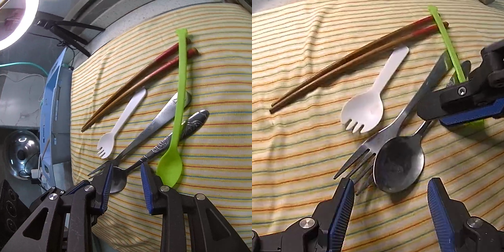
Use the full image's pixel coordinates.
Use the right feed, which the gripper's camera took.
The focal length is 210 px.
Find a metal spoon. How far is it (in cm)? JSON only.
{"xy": [399, 163], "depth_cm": 15.0}
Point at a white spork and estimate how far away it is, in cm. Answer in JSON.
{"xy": [372, 103], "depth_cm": 17.0}
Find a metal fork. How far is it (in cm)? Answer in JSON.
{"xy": [391, 133], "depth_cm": 16.1}
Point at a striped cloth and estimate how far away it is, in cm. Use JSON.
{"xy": [276, 140], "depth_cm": 14.4}
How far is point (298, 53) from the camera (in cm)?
18.4
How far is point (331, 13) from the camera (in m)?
0.22
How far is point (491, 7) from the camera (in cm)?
29.8
